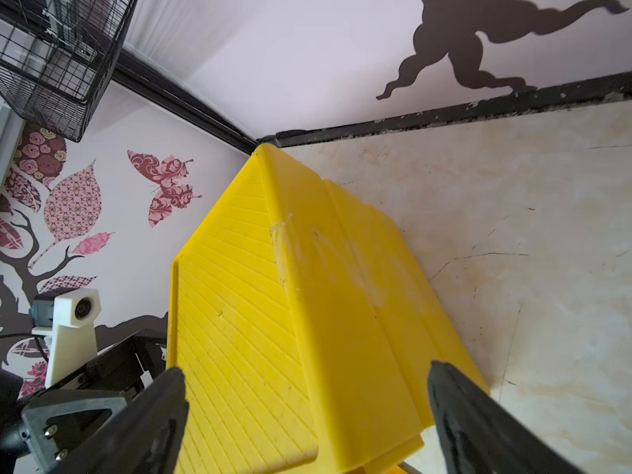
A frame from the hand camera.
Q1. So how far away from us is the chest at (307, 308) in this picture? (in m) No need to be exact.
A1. 0.14

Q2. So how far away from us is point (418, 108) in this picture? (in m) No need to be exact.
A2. 0.40

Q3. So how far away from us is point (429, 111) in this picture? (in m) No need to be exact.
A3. 0.39

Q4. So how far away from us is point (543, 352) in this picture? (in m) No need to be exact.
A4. 0.24

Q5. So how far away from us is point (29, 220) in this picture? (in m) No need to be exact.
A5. 0.51

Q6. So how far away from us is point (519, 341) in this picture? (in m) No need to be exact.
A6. 0.25

